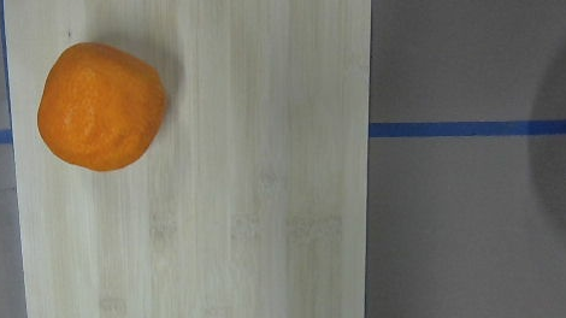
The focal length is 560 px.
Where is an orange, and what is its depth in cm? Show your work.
Position in the image: (104, 100)
Opposite edges: (44, 89), (159, 127)
Span in the image = √((159 - 44)² + (127 - 89)²) = 121 px
Actual span ≈ 6.8 cm
Distance = focal length × actual span / span in the image = 560 × 6.8 / 121 = 31.5 cm
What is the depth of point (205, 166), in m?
0.386
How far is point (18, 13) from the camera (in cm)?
37.2
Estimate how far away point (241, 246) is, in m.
0.397
